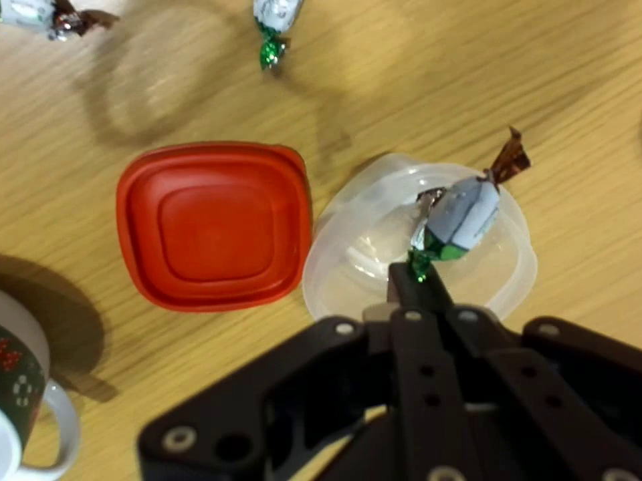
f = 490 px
(1) Please report the distance between the lens and the point at <246, 83>. Measure in cm. Number only.
Solution: 26.4
(2) dist the point at <386, 149> to the wrapped candy @ <465, 212>, in cm? Number only.
Solution: 15.8
(3) I'd like the distance from the camera to the wrapped candy @ <465, 212>. Measure in cm. Number only.
Solution: 14.8
(4) From this vantage point, how far off is the point at <245, 36>, in cm? Number only.
Solution: 25.1
(5) Which one's further back, the point at <386, 149> or the point at <581, 240>?
Solution: point at <581, 240>
(6) Camera distance of the point at <12, 248>, in cm? Number only.
Solution: 29.1
(7) Say the depth of the point at <463, 129>. Measure in cm. Number only.
Solution: 30.1
(8) How far away from the viewer does the point at <572, 43> sit, in cm? Number only.
Solution: 28.4
